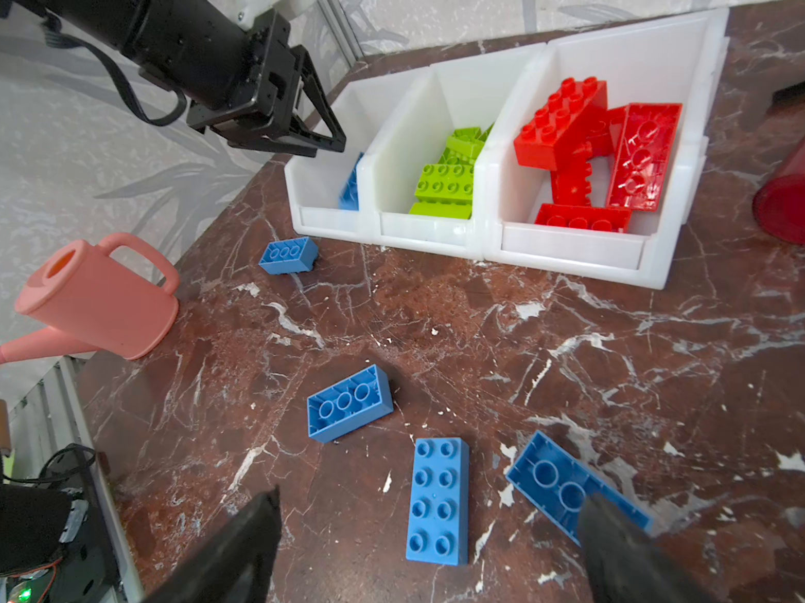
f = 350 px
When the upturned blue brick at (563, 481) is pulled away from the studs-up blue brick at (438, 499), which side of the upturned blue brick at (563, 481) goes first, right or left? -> Right.
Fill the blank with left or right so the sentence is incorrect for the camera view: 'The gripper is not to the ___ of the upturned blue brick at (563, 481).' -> Left.
